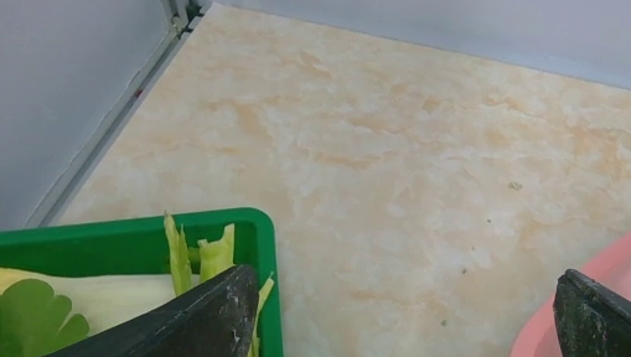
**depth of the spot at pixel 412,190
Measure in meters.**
Depth: 0.46 meters.

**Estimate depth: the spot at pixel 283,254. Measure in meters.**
I'd estimate 0.42 meters.

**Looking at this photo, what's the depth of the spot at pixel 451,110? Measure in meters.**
Estimated at 0.52 meters.

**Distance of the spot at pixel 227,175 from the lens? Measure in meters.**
The camera is 0.47 meters from the spot at pixel 227,175.

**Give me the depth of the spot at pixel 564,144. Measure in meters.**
Roughly 0.49 meters.

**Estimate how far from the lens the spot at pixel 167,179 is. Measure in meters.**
Estimated at 0.47 meters.

